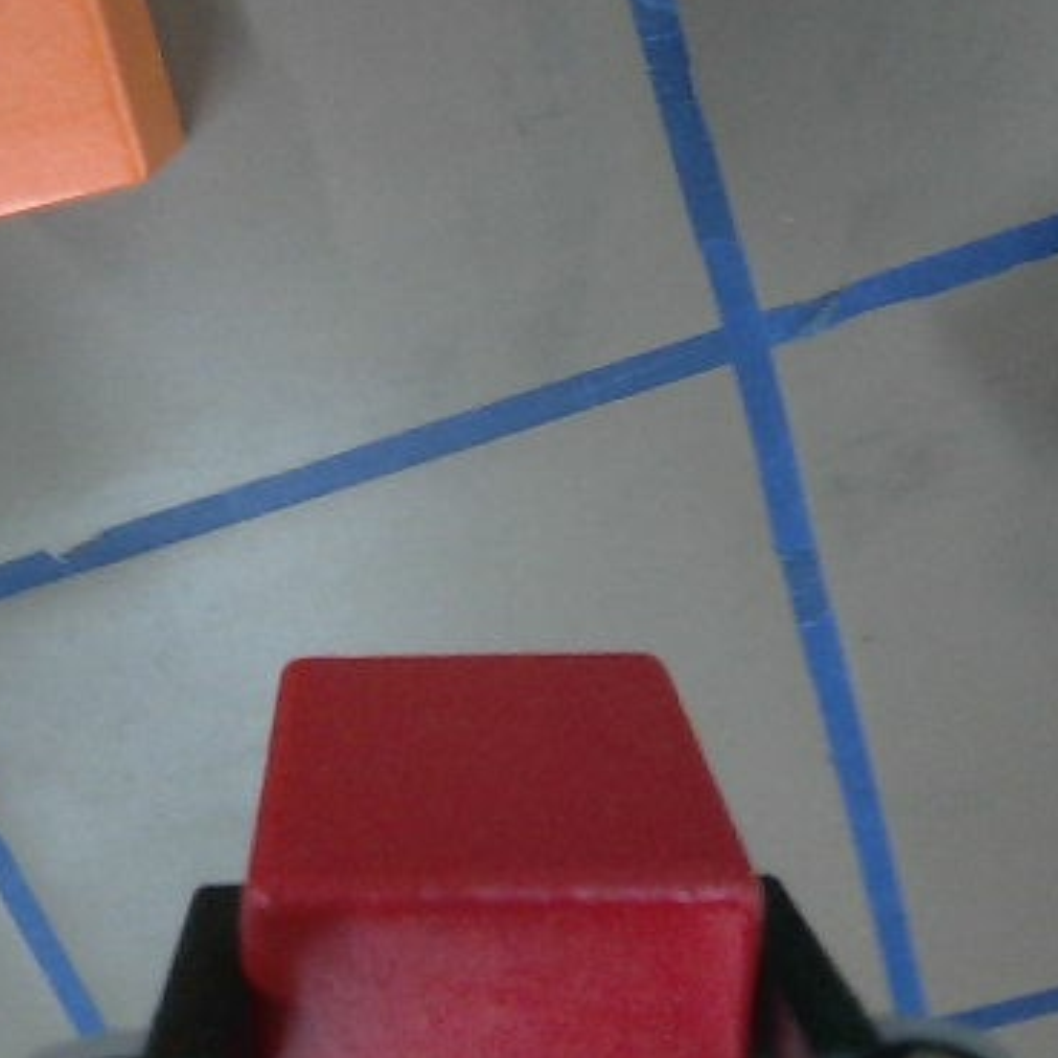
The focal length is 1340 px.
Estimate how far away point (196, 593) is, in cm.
36.4
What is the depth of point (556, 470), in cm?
34.8
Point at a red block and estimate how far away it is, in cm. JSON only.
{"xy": [504, 904], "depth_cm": 12.3}
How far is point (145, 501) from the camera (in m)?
0.35
